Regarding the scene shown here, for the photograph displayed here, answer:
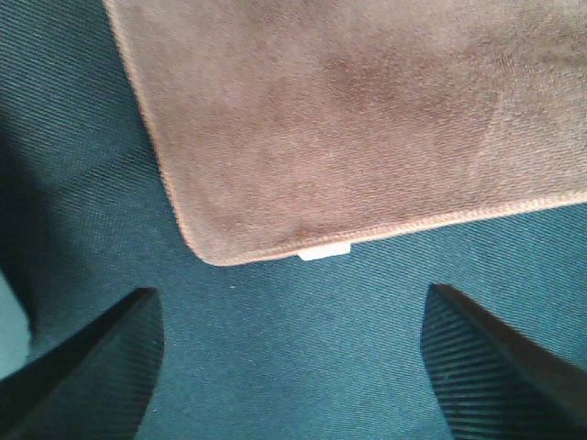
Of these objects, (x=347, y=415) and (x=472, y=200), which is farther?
(x=347, y=415)

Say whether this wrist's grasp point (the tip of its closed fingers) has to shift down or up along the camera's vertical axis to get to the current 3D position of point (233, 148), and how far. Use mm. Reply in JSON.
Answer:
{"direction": "up", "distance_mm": 58}

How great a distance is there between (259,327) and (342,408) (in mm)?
87

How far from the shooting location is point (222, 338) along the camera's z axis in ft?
0.890

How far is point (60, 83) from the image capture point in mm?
212

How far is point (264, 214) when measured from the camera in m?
0.246

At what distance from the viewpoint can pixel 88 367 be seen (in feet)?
0.260

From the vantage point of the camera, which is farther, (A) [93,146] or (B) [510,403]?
(A) [93,146]

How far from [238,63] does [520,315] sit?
0.781ft

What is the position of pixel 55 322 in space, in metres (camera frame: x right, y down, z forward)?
(-0.130, 0.068, 0.252)

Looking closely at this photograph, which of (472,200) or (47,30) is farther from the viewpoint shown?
(472,200)

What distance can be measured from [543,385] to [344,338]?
21.8 cm

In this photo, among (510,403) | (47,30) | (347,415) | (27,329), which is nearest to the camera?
(510,403)

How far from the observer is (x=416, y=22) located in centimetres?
22.5

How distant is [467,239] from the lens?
0.271 m

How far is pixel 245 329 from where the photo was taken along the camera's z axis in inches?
10.68

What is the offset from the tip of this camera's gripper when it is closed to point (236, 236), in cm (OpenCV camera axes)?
(-3.0, -1.2, 12.7)

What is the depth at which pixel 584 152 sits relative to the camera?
25.2 cm

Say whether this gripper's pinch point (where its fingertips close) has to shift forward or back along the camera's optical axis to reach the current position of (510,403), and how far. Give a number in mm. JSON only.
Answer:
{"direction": "back", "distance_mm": 41}

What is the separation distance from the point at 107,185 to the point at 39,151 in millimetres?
34

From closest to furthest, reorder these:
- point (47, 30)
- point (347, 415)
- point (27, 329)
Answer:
point (47, 30) → point (27, 329) → point (347, 415)

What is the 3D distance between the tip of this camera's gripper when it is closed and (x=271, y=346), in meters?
0.168

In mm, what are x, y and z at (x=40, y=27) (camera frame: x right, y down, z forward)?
(-112, -77, 203)

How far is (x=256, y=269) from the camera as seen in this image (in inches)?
10.20

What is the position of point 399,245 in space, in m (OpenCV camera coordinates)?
(0.063, 0.027, 0.267)

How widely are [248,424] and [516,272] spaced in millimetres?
197

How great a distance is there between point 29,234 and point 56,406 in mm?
194
